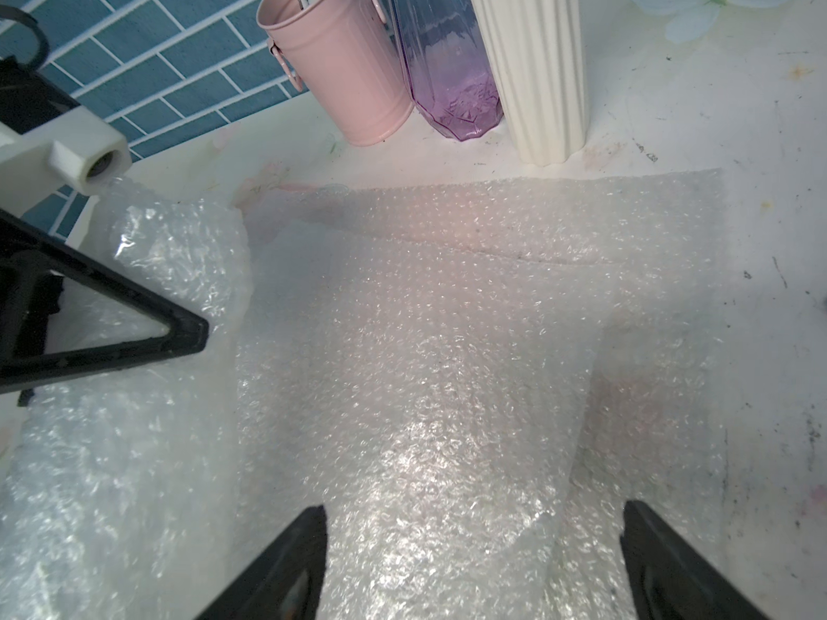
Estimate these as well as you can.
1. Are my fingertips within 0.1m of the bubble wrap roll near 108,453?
no
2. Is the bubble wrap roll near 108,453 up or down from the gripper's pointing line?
down
